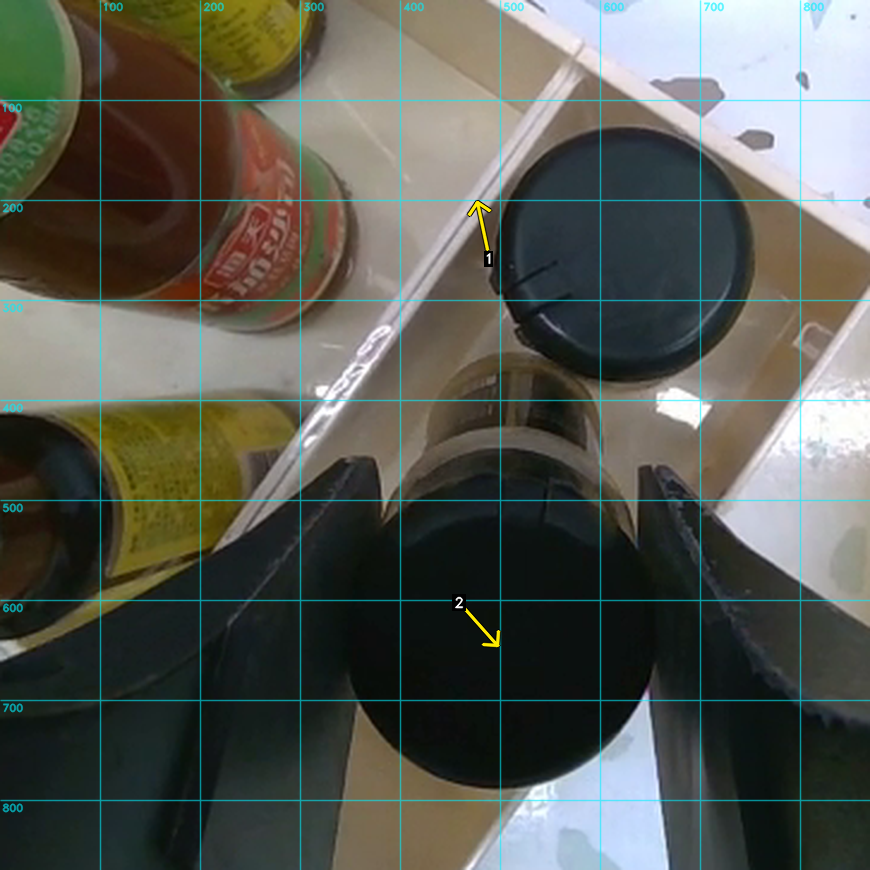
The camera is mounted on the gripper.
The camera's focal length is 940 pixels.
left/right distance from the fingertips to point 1 left: 0.8 cm
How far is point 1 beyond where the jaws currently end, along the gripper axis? 6.3 cm
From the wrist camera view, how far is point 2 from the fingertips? 4.0 cm
